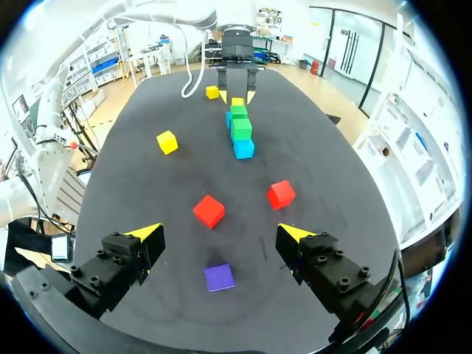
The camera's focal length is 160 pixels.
Question: What's the camera depth reading for the small purple cube at [218, 276]? [inches] Tell me briefly.
Answer: Approximately 5.8 in.

Question: Is the red cube at [209, 210]'s width bigger than 0.84 in?
Answer: Yes.

Question: Give your best guess for how wide the green cube at [241, 127] is. [inches] Tell me briefly.
Answer: Something like 1.3 in.

Question: If I'm looking through this camera, how far away is the green cube at [241, 127]? [inches] Tell me briefly.
Answer: Estimated at 10.1 in.

